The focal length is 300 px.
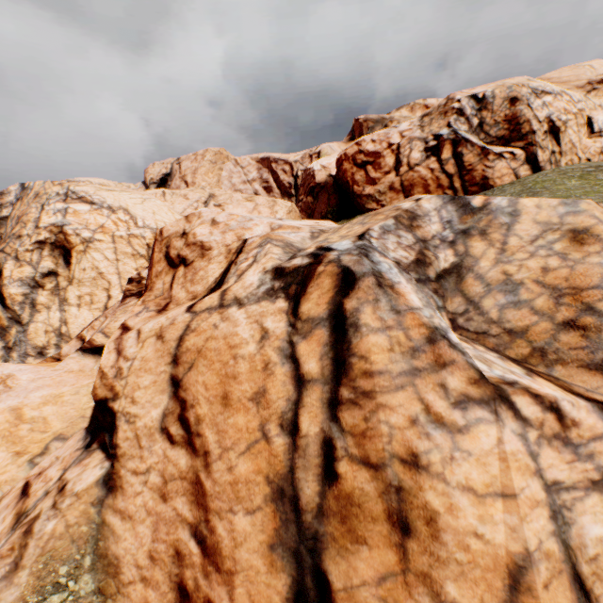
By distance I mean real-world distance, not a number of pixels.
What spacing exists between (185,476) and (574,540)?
571 cm

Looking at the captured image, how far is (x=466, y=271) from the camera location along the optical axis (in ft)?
19.0

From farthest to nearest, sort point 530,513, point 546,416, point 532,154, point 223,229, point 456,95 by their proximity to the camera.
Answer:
point 456,95 > point 532,154 > point 223,229 > point 546,416 > point 530,513

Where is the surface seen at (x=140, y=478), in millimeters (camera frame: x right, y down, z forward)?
(-3064, 3369, 5750)

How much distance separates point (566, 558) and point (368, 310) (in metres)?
3.65

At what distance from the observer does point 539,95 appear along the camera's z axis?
38.3 meters

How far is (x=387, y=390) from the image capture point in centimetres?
429

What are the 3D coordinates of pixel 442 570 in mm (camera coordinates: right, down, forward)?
(1663, 3177, 3561)

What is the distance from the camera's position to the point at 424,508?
12.4 ft

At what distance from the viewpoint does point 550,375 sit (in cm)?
436

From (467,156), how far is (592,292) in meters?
42.2

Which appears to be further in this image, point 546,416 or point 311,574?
point 311,574

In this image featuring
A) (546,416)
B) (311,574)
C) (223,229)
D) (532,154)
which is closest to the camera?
(546,416)

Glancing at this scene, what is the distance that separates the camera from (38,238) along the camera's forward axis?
18.4m

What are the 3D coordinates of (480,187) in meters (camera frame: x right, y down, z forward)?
(23.29, -14.86, 39.12)

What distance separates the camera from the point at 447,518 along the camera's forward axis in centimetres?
369

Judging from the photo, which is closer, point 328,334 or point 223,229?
point 328,334

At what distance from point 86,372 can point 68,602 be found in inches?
241

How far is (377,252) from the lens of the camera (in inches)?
217

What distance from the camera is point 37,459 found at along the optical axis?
782cm

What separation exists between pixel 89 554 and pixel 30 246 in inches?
766

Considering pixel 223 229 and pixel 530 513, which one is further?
pixel 223 229

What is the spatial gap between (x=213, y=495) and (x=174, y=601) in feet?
6.06
